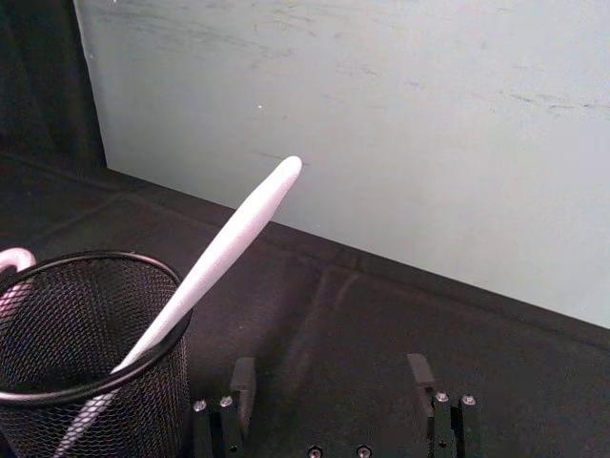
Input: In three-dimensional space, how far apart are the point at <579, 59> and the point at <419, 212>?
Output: 0.312 metres
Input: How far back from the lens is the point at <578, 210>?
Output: 0.582 metres
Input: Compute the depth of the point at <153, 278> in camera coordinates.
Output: 0.202 metres
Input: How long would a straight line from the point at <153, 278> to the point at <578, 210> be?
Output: 0.638 metres
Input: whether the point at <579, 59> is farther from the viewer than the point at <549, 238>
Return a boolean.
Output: false
